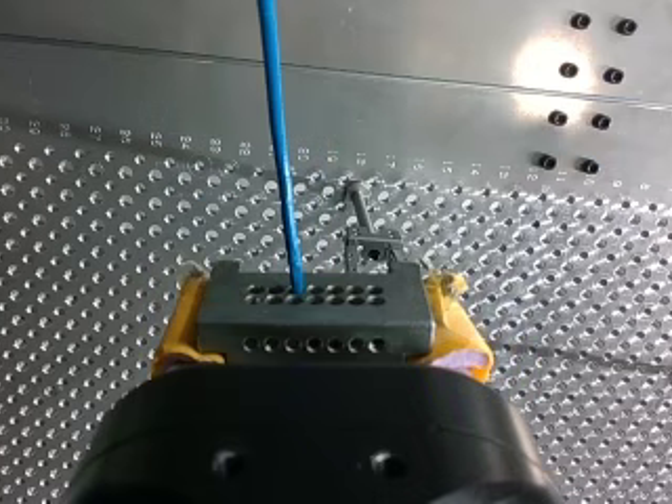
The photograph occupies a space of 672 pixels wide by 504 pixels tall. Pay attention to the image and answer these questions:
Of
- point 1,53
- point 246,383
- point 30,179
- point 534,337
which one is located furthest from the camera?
point 534,337

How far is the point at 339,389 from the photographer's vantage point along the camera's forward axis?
84 mm

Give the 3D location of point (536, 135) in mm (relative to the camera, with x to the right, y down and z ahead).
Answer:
(136, -79, 434)

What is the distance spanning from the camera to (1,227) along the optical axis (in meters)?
0.44

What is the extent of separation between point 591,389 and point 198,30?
400 mm

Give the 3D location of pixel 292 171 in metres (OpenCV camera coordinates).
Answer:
(-0.030, -0.056, 0.435)

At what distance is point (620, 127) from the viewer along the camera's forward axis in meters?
0.43

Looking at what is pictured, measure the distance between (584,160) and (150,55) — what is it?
0.30m

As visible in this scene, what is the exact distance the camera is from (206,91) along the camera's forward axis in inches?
16.25

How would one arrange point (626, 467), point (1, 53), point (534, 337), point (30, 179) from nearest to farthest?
1. point (1, 53)
2. point (30, 179)
3. point (534, 337)
4. point (626, 467)

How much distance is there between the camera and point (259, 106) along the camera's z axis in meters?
0.42

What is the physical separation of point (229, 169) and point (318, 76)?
0.286 feet

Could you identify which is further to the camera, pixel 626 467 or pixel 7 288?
pixel 626 467

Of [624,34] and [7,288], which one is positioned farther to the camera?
[7,288]

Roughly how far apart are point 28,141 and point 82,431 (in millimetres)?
235

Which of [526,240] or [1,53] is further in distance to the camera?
[526,240]

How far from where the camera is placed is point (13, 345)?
0.47m

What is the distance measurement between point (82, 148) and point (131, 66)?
0.07m

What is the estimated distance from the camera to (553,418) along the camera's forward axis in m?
0.52

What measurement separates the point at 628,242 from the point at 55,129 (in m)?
0.41

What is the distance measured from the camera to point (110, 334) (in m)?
0.47

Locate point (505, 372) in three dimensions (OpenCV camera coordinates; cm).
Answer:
(13.3, 9.5, 50.1)

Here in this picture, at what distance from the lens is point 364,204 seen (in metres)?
0.41
